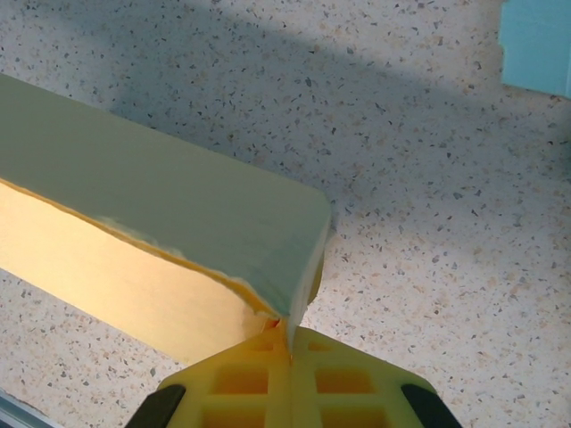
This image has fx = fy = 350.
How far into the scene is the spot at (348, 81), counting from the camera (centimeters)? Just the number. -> 18.3
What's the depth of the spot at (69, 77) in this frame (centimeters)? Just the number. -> 21.1
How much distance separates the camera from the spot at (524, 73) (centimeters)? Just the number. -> 15.6
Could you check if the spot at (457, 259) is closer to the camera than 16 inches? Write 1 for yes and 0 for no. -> 1
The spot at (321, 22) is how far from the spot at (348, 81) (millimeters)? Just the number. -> 35
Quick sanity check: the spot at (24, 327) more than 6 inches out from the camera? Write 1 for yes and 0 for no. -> 1
